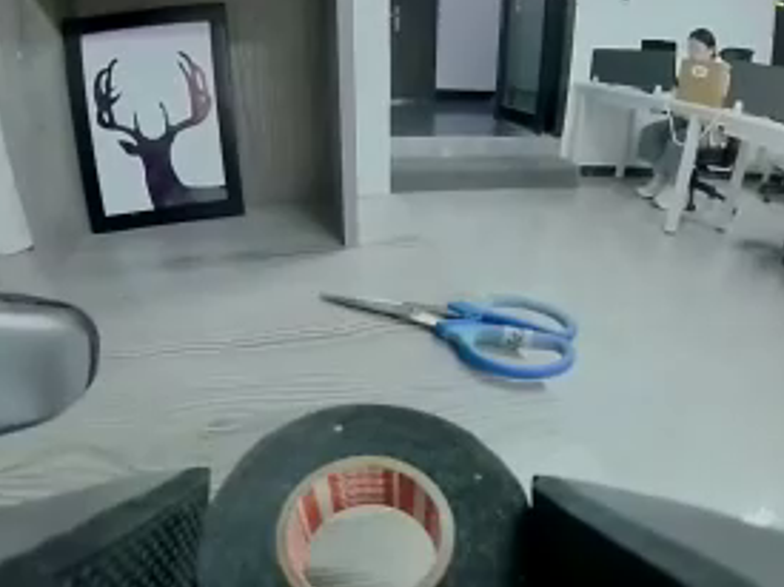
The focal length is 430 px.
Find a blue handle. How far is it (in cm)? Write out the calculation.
Location: (486, 312)
Opposite edges: (461, 302), (573, 323)
Size in pixels = √((573 − 461)² + (323 − 302)²) = 114 px
True size ≈ 6.8 cm
Distance = focal length × true size / size in pixels = 430 × 6.8 / 114 = 25.6 cm
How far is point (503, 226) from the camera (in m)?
2.328
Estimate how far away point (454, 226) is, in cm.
234.7
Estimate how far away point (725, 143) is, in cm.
234.5
